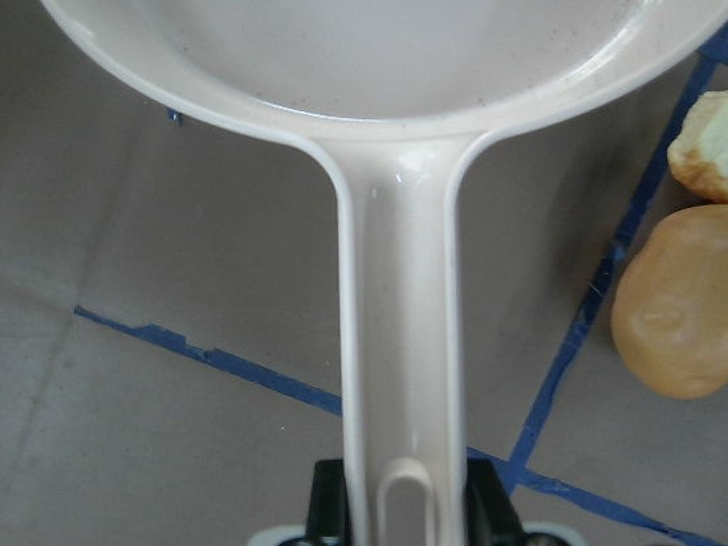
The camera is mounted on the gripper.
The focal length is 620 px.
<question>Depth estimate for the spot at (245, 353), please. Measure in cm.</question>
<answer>35.6 centimetres</answer>
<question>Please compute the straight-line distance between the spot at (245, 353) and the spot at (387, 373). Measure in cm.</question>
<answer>21.3 centimetres</answer>
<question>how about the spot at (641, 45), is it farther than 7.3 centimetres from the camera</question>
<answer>yes</answer>
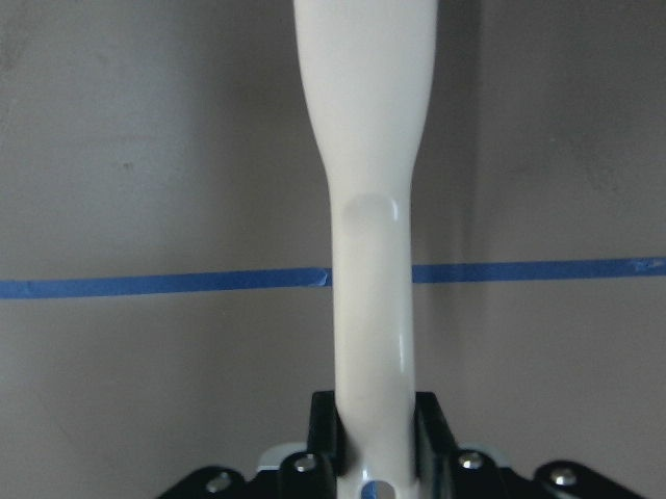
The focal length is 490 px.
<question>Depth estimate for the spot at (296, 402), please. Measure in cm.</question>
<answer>27.3 centimetres</answer>
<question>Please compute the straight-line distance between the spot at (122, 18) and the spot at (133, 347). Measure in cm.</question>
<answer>16.1 centimetres</answer>
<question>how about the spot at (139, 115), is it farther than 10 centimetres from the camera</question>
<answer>yes</answer>
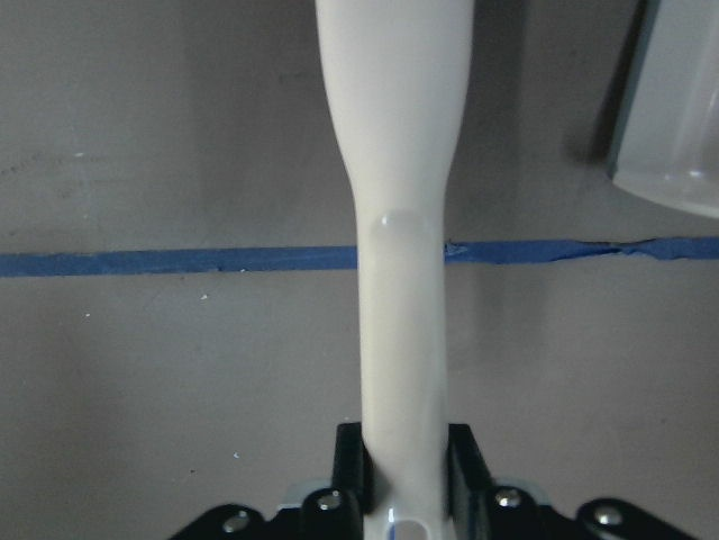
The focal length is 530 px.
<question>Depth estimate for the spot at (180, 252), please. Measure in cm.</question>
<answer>21.0 centimetres</answer>
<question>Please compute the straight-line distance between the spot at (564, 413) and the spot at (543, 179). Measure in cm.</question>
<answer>11.9 centimetres</answer>
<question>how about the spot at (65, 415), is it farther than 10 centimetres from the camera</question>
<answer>yes</answer>
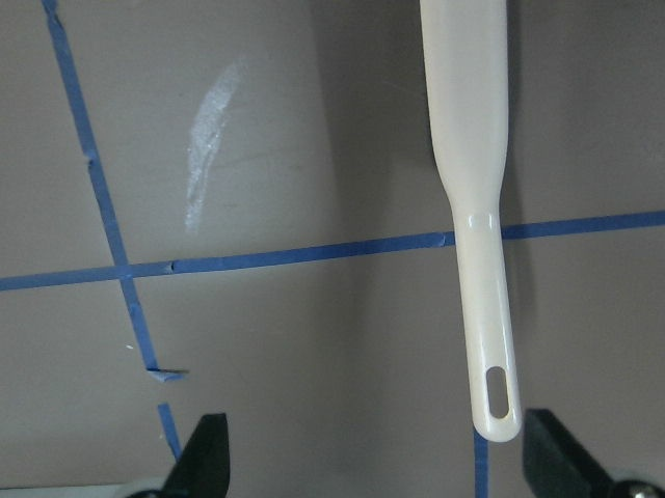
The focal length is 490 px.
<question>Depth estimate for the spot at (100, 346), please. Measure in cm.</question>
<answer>38.8 centimetres</answer>
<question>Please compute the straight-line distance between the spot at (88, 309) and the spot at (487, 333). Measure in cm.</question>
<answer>29.6 centimetres</answer>
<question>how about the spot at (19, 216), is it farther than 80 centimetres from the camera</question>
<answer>no</answer>
